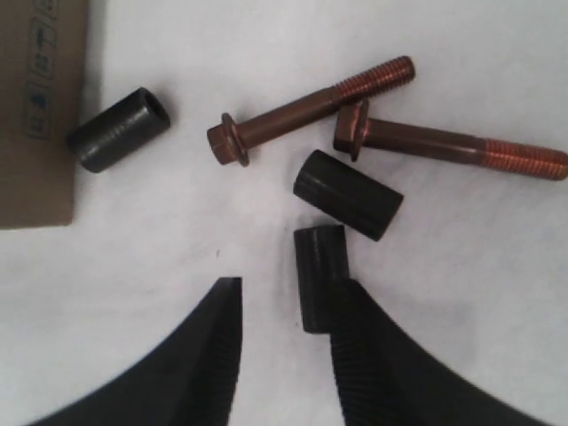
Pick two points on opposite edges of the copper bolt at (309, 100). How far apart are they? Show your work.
Actual size ≈ 6.7 cm
Endpoints: (213, 151), (382, 63)
Size in the image = √((382 - 213)² + (151 - 63)²) = 191 px
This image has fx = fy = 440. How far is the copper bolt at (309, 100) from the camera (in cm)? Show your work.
Distance from the camera = focal length · actual size / size in the image = 440 · 6.7 / 191 = 15.4 cm
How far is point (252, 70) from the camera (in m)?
0.167
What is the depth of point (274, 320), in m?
0.163
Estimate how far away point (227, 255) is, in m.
0.167
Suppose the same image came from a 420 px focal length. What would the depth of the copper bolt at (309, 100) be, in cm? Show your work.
Distance from the camera = focal length · actual size / size in the image = 420 · 6.7 / 191 = 14.7 cm
